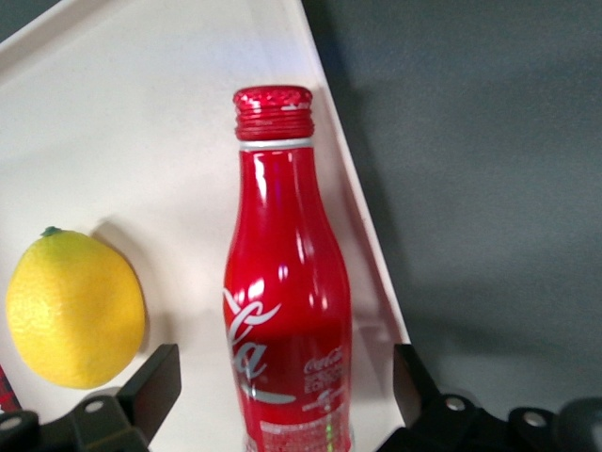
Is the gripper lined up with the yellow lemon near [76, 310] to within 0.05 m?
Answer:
No
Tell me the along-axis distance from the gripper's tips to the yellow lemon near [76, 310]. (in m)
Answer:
0.011 m
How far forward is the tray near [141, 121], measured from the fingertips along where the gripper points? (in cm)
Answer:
4.0 cm
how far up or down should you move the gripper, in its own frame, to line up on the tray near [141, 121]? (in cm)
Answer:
Up: 10.2 cm
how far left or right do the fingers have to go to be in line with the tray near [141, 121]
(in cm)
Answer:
Left: 7.3 cm
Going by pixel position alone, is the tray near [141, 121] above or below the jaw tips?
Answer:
Above
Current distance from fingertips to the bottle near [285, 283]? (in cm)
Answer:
4.4 cm
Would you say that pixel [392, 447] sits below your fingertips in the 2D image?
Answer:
Yes
